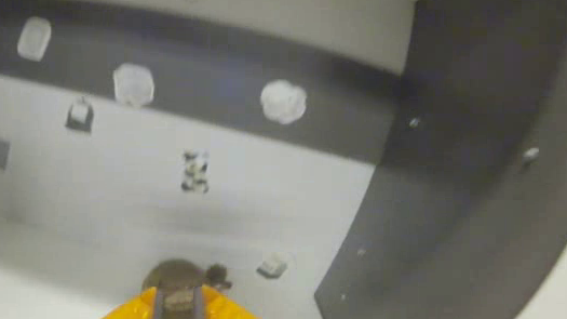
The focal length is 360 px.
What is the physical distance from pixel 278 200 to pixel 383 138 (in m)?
0.14

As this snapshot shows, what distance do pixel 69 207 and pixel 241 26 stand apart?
0.31 m

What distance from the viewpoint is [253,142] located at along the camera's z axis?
370 millimetres

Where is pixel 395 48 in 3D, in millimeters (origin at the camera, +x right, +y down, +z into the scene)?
(137, -139, 371)

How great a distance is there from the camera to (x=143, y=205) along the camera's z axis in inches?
14.47

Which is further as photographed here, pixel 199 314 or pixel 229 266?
pixel 229 266

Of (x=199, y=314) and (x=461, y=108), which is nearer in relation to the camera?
(x=199, y=314)

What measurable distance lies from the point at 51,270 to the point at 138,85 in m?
0.25

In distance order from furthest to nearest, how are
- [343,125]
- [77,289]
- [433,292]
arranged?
1. [343,125]
2. [77,289]
3. [433,292]

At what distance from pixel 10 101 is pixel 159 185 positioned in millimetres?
217

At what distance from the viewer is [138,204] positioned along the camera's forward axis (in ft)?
1.20

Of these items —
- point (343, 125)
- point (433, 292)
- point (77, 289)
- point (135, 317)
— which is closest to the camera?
point (135, 317)

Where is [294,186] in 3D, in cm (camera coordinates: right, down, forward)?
(1.3, 3.4, 39.0)

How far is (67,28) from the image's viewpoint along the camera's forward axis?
0.30 metres

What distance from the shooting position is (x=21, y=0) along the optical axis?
278 mm

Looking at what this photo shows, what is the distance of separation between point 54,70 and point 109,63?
0.07 m

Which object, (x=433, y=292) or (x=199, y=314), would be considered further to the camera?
(x=433, y=292)

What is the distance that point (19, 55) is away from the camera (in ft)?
0.97

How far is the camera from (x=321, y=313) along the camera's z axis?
0.40m

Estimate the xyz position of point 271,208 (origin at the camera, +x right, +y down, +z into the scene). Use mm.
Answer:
(-12, 62, 393)

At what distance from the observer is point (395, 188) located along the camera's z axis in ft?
1.14

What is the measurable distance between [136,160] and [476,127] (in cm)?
33.5

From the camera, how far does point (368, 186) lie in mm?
402
